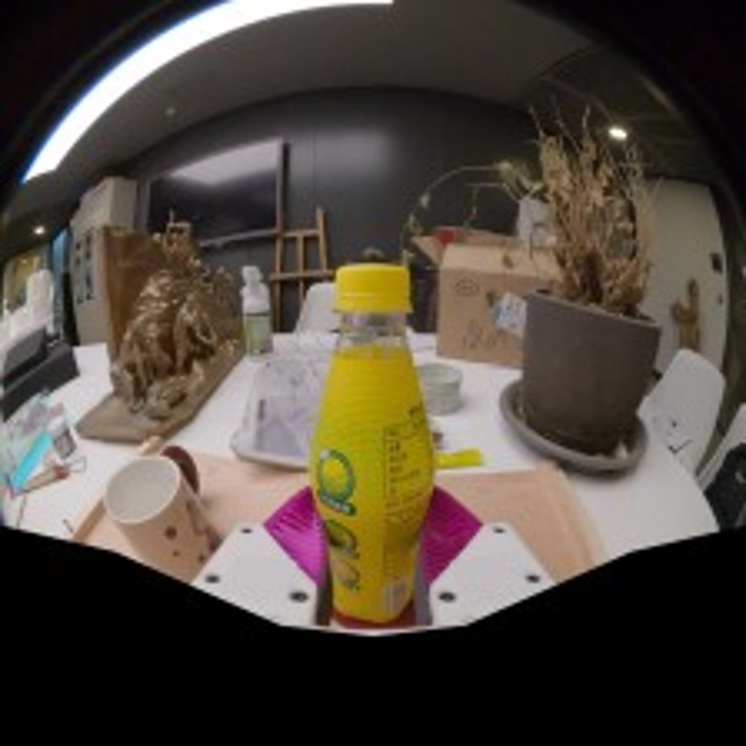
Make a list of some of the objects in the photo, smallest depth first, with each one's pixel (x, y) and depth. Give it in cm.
white mug: [151, 501], 18.8 cm
wooden tray: [541, 507], 25.4 cm
gray plant pot: [584, 374], 27.3 cm
gray plant saucer: [507, 401], 41.3 cm
bronze sculpture: [181, 334], 48.4 cm
cardboard box: [474, 281], 59.4 cm
white plastic bottle: [254, 291], 62.8 cm
white chair: [318, 314], 169.1 cm
black television: [224, 194], 188.4 cm
wooden easel: [301, 274], 215.4 cm

